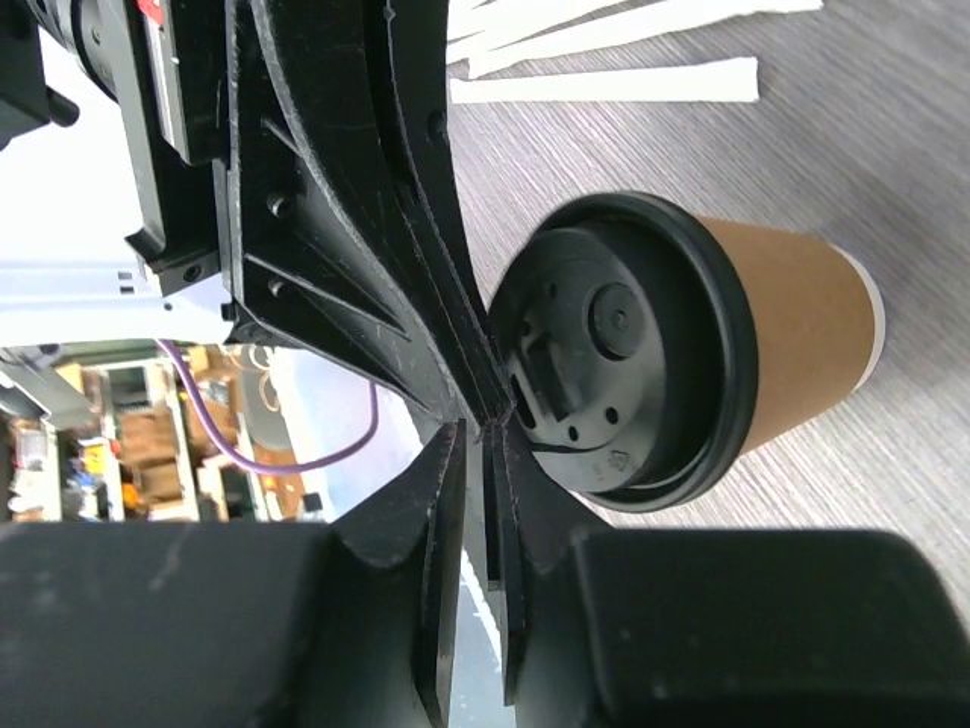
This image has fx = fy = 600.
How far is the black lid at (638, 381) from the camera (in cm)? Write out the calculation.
Physical span: about 8.1 cm
Edge pixels: (585, 199), (674, 502)
Span in the image = sqrt((674 - 585)^2 + (502 - 199)^2) = 316 px
Distance from the camera = focal length * physical span / span in the image = 600 * 8.1 / 316 = 15.4 cm
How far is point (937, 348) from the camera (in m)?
0.178
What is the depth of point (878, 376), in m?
0.194
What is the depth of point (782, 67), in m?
0.208
